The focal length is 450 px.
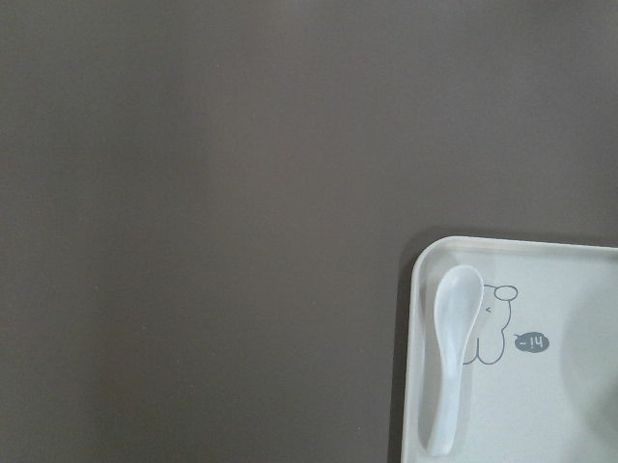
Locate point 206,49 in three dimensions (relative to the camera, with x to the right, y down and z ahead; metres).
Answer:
(-0.078, -0.140, 0.339)

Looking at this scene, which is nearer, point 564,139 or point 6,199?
point 6,199

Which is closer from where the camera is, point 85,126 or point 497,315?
point 85,126

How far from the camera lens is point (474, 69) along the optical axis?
0.359m

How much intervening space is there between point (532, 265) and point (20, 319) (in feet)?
1.272

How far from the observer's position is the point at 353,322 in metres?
0.343

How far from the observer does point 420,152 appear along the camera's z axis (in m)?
0.352

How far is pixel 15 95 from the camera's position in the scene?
32.6 cm

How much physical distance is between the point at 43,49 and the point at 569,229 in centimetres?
42.7

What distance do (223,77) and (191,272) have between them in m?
0.149

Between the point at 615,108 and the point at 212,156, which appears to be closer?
the point at 212,156

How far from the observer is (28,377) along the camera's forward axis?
32.0cm

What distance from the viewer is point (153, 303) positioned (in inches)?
12.98

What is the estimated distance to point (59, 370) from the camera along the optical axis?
0.322 metres

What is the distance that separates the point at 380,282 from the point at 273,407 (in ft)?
0.406

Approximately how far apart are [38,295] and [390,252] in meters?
0.261

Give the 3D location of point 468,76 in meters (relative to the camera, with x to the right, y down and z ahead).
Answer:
(0.127, -0.126, 0.358)

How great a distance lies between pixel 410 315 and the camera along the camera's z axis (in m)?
0.342

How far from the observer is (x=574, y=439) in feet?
1.165

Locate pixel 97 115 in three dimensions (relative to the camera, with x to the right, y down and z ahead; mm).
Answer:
(-156, -88, 330)

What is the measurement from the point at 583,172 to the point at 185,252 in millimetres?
323
